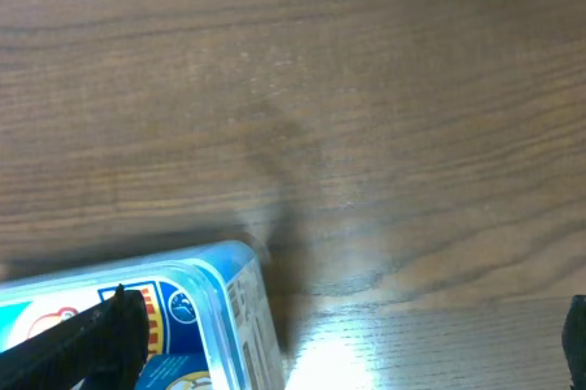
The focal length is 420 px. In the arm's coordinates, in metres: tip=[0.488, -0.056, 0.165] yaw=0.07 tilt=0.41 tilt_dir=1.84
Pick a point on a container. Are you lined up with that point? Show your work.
Container: at (198, 284)
Going straight down, the gripper lands at: (378, 221)
Gap right in the image ≈ -0.076 m
Gap up in the image ≈ -0.017 m
Image right, in the arm's axes = (cos(yaw), sin(yaw)) = (cos(0.07), sin(0.07)) = (0.998, 0.070)
Image up, in the arm's axes = (-sin(yaw), cos(yaw)) = (-0.070, 0.998)
Move = gap right · image right + gap up · image up = -0.076 · (0.998, 0.070) + (-0.017) · (-0.070, 0.998) = (-0.075, -0.022) m
New position = tip + move = (0.488, -0.056) + (-0.075, -0.022) = (0.413, -0.078) m
Length of the move = √((-0.075)² + (-0.022)²) = 0.078 m
Lined up (within 0.02 m)? 0.078 ≥ 0.02, so no
